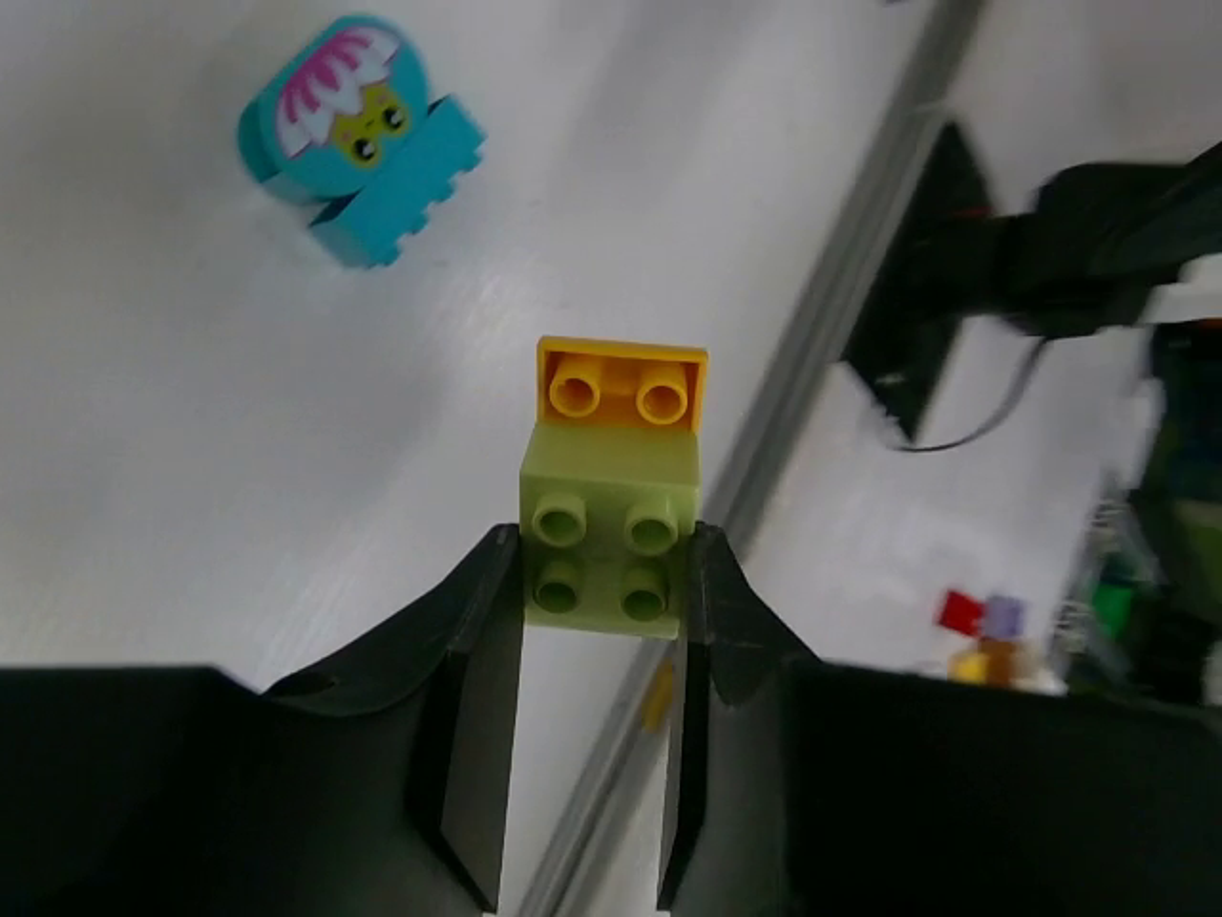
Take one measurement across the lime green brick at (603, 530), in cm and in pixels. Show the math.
True span ≈ 3.0 cm
Edge pixels: (522, 527), (689, 534)
Span in the image = √((689 − 522)² + (534 − 527)²) = 167 px
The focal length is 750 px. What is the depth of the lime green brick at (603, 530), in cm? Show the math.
Distance from the camera = focal length × true span / span in the image = 750 × 3.0 / 167 = 13.5 cm
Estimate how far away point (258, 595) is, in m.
0.272
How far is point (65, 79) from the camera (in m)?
0.215
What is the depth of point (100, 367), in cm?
23.1
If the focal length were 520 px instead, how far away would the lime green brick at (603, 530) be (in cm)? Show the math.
Distance from the camera = focal length × true span / span in the image = 520 × 3.0 / 167 = 9.3 cm
